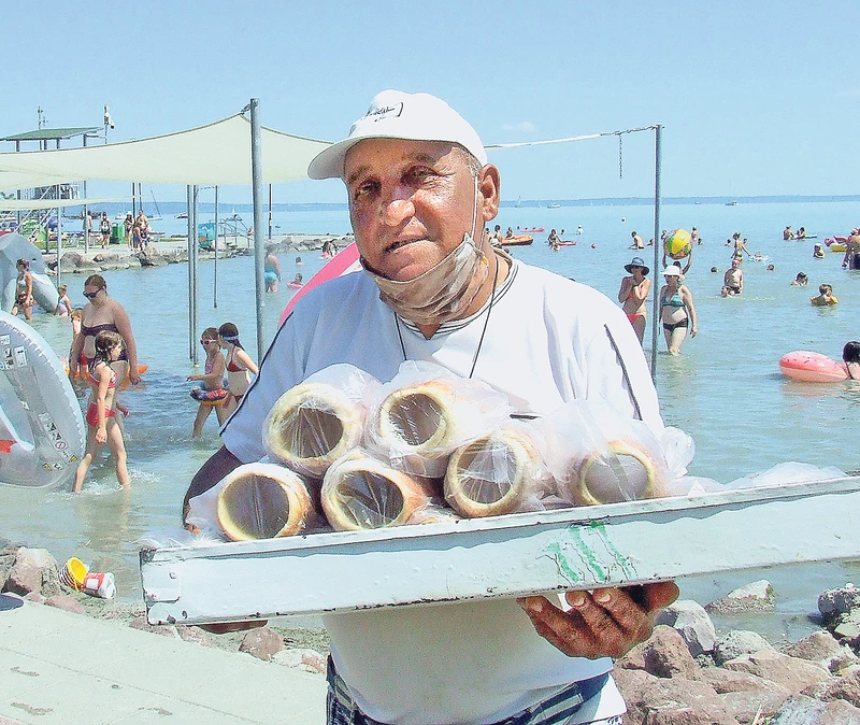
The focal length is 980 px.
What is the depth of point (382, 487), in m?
1.531
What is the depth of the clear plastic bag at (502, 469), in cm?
152.0
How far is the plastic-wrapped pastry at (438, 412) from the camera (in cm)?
157.8
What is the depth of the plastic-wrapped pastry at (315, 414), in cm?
161.4
